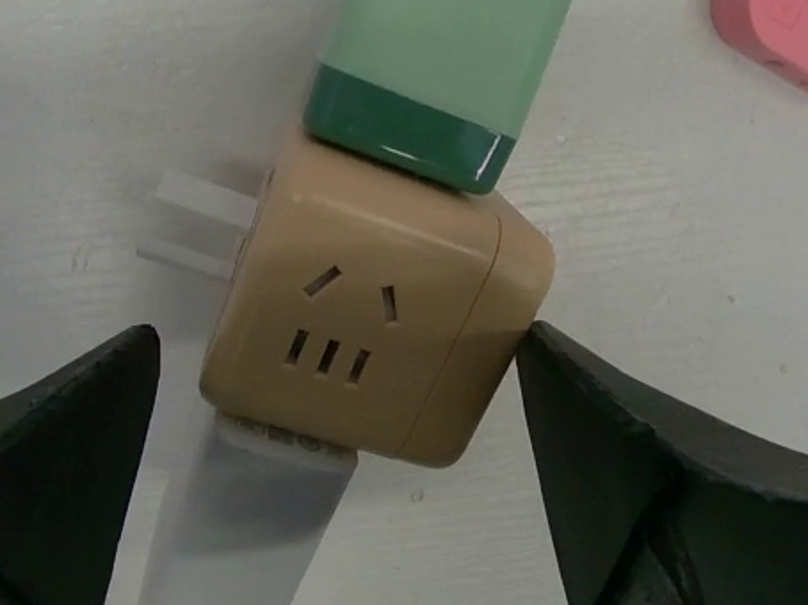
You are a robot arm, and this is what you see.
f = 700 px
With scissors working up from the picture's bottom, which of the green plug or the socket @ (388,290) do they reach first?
The socket
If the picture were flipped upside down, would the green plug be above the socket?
No
